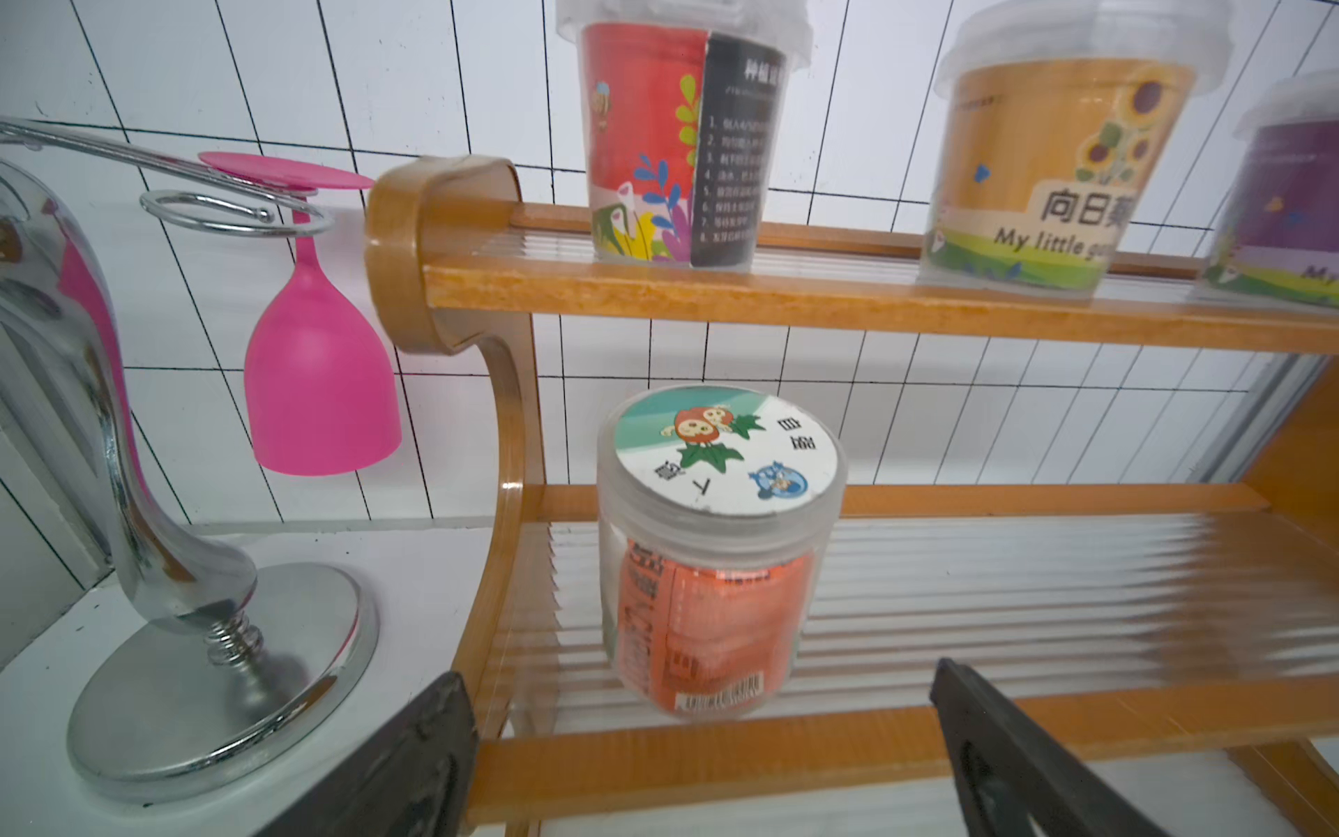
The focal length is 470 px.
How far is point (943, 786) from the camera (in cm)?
28.9
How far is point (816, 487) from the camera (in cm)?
14.1
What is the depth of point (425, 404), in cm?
41.3
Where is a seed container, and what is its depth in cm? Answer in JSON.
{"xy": [717, 550], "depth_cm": 12.9}
